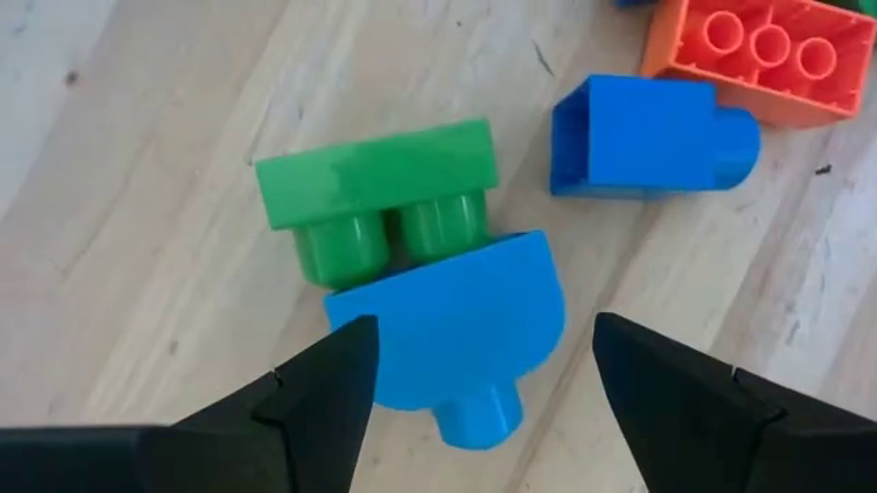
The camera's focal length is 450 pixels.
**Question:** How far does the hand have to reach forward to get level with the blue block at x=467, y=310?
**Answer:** roughly 0.5 inches

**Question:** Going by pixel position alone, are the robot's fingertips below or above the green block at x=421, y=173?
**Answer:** below

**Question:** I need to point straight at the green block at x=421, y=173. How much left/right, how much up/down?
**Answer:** 0.6 inches left and 1.3 inches up

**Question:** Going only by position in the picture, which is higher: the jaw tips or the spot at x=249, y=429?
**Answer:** the jaw tips

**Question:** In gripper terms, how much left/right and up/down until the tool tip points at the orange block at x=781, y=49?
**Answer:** 3.8 inches right and 2.7 inches up

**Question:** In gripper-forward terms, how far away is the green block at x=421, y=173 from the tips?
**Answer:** roughly 1.0 inches

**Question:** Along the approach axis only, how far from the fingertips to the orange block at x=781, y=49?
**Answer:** roughly 2.1 inches

